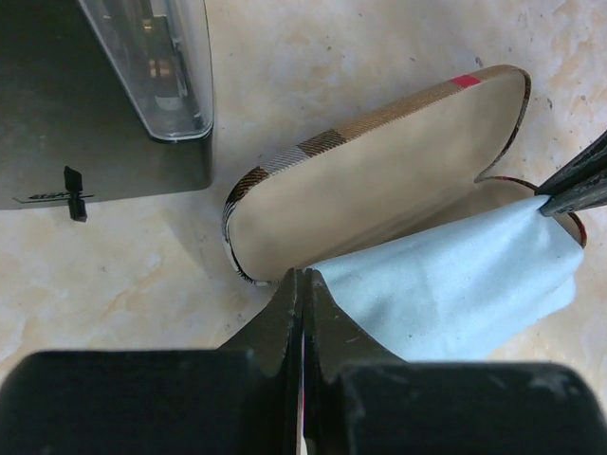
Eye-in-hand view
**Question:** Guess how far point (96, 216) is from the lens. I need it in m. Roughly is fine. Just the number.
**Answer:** 0.17

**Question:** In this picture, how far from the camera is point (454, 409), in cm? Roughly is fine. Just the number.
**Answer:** 3

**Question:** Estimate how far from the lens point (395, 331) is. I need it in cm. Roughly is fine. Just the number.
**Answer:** 15

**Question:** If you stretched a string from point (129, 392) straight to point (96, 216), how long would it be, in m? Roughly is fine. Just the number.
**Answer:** 0.15

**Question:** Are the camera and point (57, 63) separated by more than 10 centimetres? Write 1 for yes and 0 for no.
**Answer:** 0

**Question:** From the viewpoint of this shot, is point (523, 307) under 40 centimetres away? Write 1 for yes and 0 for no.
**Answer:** 1

